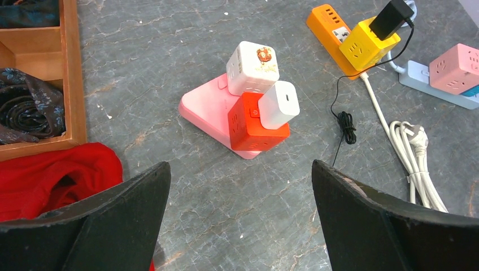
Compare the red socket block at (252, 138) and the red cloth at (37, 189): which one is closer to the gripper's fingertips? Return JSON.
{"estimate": "red socket block"}
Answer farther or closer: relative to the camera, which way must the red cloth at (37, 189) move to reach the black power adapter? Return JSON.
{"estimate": "farther"}
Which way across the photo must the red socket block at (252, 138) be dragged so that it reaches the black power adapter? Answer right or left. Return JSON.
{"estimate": "right"}
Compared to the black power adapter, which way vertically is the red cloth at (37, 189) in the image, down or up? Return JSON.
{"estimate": "down"}
